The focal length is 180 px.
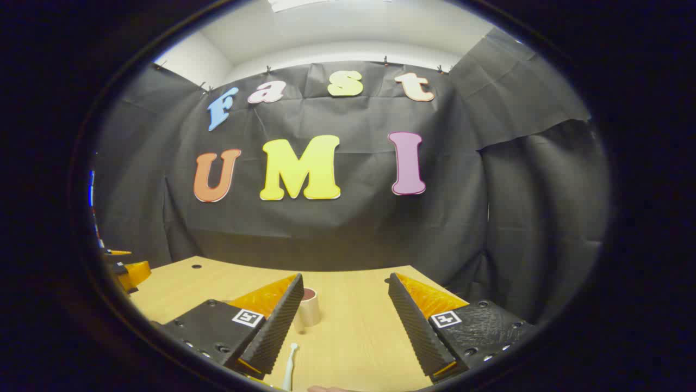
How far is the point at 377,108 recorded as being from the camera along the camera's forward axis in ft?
2.441

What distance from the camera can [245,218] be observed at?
2.143ft

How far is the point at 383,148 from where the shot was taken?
2.305 feet

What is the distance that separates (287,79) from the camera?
740 mm

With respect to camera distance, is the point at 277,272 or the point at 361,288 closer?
the point at 361,288

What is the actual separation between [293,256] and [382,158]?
0.597 metres

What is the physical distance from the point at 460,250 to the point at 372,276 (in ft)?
1.491

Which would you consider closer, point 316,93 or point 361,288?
point 361,288

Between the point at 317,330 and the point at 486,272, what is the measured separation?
851 mm

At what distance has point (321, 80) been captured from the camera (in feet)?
2.416

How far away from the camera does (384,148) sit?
0.702 m

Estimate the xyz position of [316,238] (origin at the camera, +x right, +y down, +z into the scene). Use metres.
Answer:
(-0.135, 0.176, 0.683)

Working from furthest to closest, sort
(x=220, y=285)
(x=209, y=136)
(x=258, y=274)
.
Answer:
(x=209, y=136), (x=258, y=274), (x=220, y=285)

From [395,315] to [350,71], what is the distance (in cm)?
126.7

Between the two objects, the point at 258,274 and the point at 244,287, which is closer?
the point at 244,287

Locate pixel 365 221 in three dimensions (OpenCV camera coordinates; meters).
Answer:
(0.063, 0.094, 0.689)

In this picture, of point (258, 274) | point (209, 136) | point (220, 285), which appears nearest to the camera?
point (220, 285)

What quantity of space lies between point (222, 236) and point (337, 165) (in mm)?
629

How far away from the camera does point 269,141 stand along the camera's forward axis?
70.4 centimetres

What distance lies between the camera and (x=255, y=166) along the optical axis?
2.253 feet

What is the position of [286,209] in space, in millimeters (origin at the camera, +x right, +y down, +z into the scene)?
(-258, 43, 679)

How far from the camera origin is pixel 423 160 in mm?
691

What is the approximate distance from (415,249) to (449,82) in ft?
3.842
